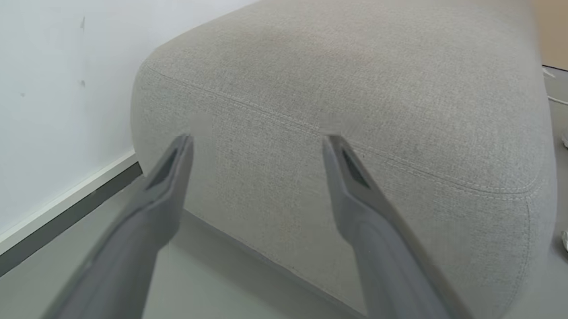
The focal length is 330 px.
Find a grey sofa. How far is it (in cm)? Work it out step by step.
Position in the image: (363, 80)
Endpoints: (131, 106), (554, 157)
Size in pixels = sqrt((554 - 131)^2 + (157 - 106)^2) = 426 px
Real size: about 53.0 cm
Distance from the camera = focal length * real size / size in pixels = 330 * 53.0 / 426 = 41.1 cm
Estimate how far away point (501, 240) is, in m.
0.294
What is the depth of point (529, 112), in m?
0.362
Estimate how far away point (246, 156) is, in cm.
39.4
